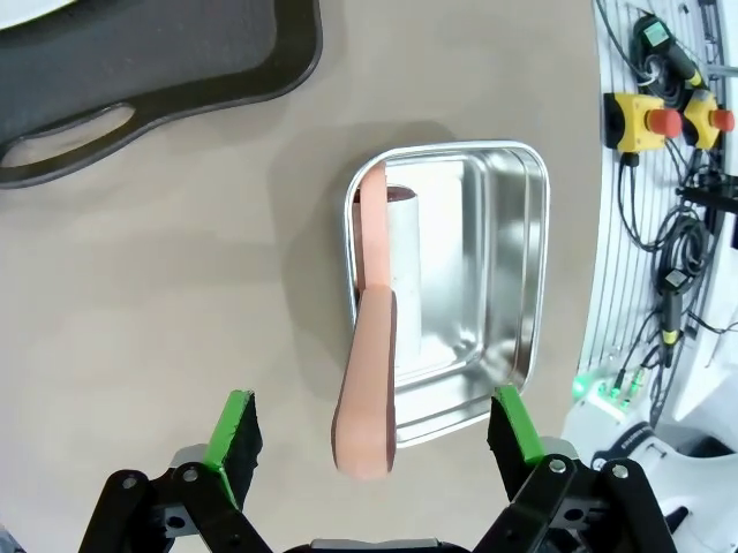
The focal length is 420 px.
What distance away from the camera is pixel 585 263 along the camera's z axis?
0.342 m

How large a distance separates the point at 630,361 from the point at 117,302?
2.476ft

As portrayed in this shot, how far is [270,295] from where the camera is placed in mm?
255

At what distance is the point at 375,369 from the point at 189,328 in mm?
149

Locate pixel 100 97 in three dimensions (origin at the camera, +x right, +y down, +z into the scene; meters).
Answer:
(-0.142, -0.099, 0.176)

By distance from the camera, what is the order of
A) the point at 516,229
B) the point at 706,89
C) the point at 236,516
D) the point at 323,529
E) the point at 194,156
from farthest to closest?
the point at 706,89, the point at 323,529, the point at 516,229, the point at 194,156, the point at 236,516

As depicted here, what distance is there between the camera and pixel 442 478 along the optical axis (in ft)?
1.227

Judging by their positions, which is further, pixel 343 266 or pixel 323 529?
pixel 323 529

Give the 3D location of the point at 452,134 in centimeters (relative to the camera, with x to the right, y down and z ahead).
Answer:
(5.6, -9.8, 26.0)

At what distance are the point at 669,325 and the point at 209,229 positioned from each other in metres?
0.790

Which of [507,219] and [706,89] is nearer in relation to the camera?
[507,219]

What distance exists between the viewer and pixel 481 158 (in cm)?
26.0

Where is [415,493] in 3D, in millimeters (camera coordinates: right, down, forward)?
(46, 204, 369)

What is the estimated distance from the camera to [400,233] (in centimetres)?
21.8

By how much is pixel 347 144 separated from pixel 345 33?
0.068 metres

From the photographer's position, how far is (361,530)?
14.31 inches

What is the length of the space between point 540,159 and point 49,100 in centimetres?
27.9

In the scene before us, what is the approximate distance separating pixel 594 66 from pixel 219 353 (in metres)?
0.361

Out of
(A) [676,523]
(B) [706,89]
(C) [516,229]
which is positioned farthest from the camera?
(B) [706,89]

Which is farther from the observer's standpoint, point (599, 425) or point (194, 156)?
point (599, 425)

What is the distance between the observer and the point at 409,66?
0.769ft

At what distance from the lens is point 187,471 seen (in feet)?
0.306

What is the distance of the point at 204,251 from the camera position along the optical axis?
232 mm
